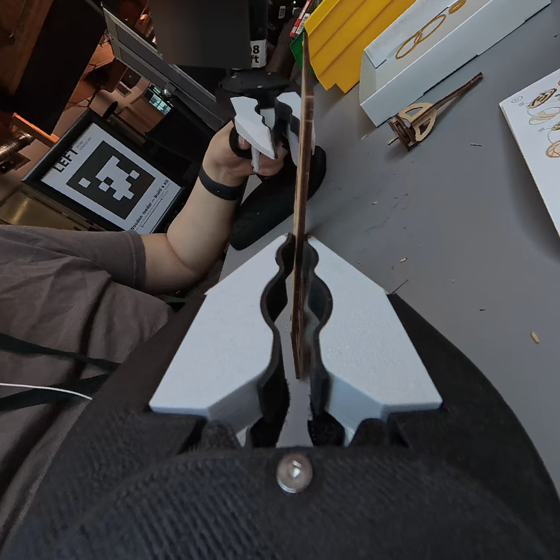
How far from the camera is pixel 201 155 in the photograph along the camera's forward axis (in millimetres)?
1312

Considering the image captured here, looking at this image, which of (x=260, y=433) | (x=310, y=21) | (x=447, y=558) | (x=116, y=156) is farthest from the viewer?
(x=116, y=156)

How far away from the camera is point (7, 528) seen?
0.832ft

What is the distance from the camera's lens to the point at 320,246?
11.9cm

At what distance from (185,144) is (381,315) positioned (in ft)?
4.69

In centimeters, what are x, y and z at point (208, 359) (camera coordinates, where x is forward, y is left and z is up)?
(7.7, 1.7, -1.9)

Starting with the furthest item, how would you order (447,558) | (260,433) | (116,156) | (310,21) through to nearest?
1. (116,156)
2. (310,21)
3. (260,433)
4. (447,558)

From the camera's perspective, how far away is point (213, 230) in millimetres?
478

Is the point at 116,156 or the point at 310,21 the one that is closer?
the point at 310,21

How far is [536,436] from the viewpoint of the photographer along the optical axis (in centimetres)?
11.1

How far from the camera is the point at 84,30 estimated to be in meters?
4.29

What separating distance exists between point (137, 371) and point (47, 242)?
432 millimetres

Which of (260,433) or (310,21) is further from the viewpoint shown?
(310,21)

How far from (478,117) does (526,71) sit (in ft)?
0.14

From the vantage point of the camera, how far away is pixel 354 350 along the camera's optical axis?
0.08 metres

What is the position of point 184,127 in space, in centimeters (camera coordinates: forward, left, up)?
(134.7, 42.4, 69.0)

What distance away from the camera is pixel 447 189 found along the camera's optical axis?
0.20 meters

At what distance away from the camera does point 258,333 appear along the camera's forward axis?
0.08 metres

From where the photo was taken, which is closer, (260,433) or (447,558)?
(447,558)

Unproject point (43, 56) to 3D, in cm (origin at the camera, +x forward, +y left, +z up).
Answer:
(450.0, 347.2, 332.6)

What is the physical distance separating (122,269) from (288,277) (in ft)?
0.98

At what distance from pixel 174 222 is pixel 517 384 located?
0.49 metres

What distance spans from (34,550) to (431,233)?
0.703 ft
